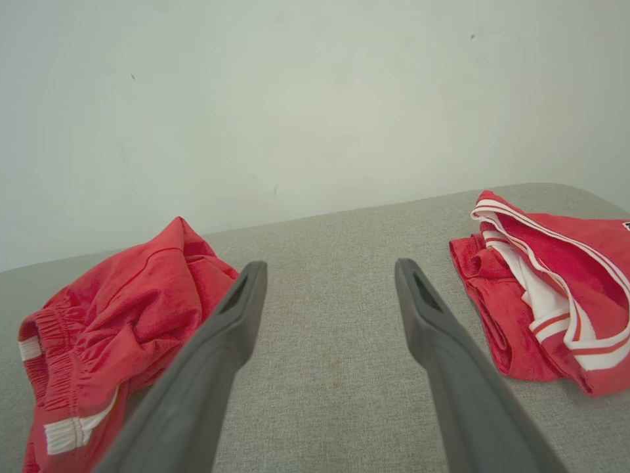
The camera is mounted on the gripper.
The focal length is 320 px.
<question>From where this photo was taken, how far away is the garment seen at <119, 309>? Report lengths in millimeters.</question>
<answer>221 millimeters</answer>
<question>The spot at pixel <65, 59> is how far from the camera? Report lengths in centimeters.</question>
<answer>57.8 centimeters</answer>
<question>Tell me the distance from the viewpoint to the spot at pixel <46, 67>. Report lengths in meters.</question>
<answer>0.587 meters</answer>
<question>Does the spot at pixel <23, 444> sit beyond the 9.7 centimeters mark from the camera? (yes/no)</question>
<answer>yes</answer>
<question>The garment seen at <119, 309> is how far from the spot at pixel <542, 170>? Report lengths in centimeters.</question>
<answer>68.9 centimeters</answer>
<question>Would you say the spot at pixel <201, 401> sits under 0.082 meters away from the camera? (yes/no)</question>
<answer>yes</answer>
